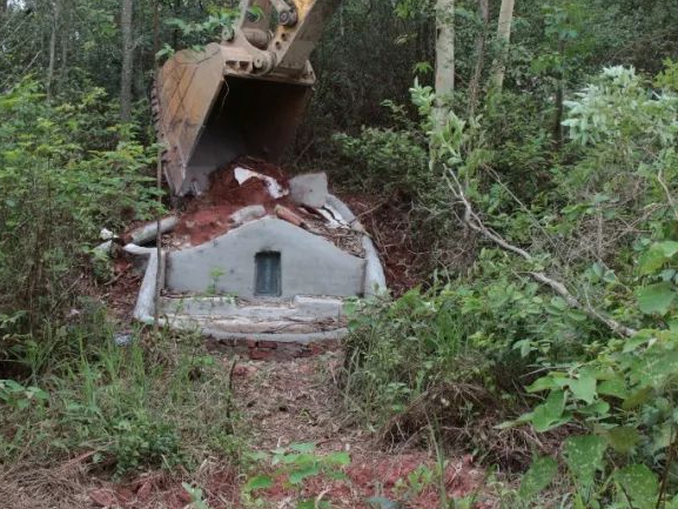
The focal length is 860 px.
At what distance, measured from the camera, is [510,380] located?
3880 millimetres

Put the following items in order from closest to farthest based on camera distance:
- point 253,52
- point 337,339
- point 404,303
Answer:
1. point 404,303
2. point 337,339
3. point 253,52

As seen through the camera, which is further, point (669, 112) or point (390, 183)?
point (390, 183)

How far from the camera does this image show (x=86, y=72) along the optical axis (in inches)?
356

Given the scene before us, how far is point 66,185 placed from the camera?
4496mm

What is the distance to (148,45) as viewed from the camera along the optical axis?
31.5 feet

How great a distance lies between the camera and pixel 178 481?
3399 millimetres

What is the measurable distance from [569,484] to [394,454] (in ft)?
2.97

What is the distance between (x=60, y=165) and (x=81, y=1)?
4717 mm

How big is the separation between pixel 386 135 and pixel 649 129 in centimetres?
456

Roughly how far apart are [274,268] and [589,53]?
170 inches

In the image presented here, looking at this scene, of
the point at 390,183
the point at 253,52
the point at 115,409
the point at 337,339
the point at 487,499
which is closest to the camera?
the point at 487,499

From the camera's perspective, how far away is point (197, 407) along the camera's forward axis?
12.4 ft

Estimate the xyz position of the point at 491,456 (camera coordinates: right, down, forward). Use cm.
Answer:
(62, 81, 359)

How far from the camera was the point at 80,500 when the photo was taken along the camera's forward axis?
324cm

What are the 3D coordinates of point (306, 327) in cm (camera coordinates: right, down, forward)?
(-22, 47, 564)

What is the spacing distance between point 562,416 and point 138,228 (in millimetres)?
4930

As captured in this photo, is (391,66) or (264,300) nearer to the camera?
(264,300)

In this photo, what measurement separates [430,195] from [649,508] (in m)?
4.91

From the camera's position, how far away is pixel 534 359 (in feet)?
12.5

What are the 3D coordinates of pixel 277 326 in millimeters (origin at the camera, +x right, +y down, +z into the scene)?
(-395, 456, 5581)

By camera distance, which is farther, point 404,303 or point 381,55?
point 381,55

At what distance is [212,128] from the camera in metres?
7.21
